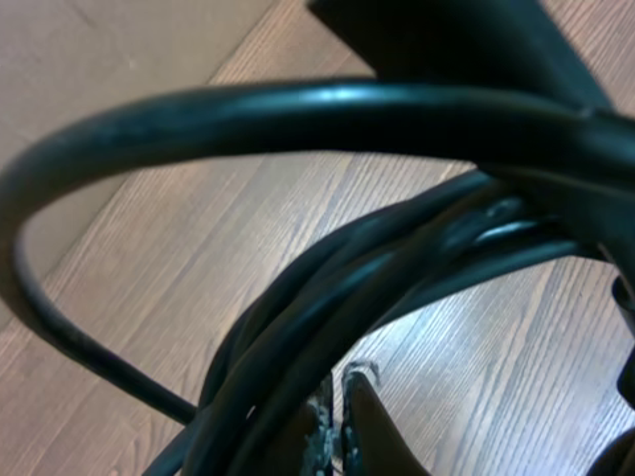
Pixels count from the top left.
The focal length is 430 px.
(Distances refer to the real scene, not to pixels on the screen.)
dist the point at (376, 181) to the point at (408, 119): 51.7 centimeters
viewer distance to the point at (474, 340): 47.2 centimeters
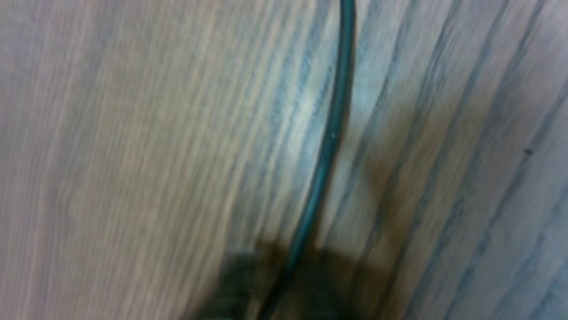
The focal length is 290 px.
dist the point at (165, 46) to the point at (211, 152): 4.8 centimeters
viewer distance to the point at (258, 192): 10.5 centimeters
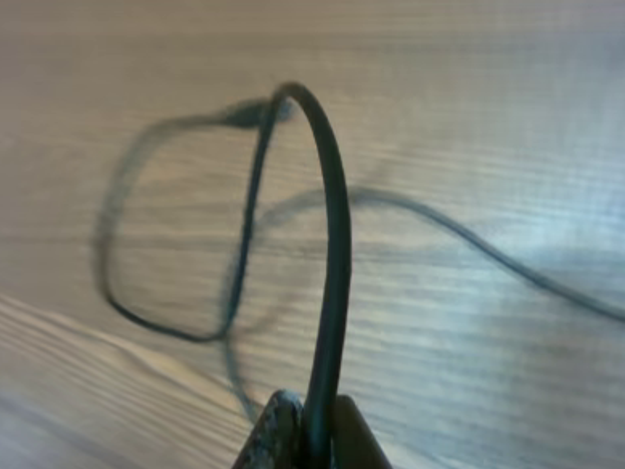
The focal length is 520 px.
dist the point at (230, 354) to the point at (29, 403): 18.1 centimeters
viewer distance to the point at (230, 354): 31.7 centimeters
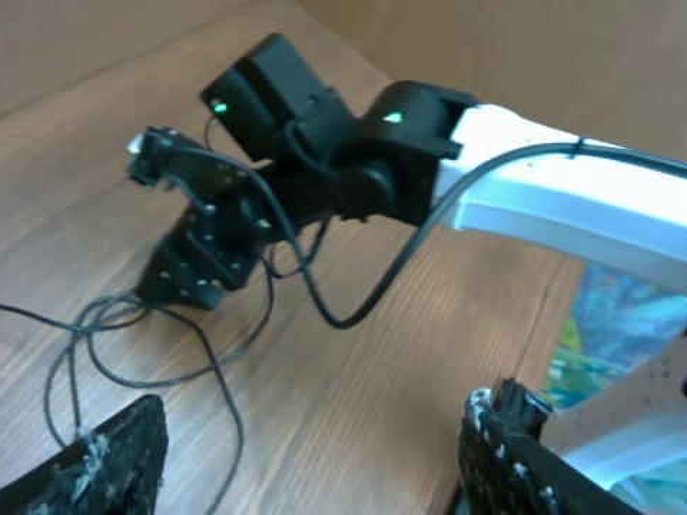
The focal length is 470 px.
dist the point at (100, 29) to the point at (460, 372): 68.9 centimeters
viewer distance to the point at (35, 281): 49.9 centimeters
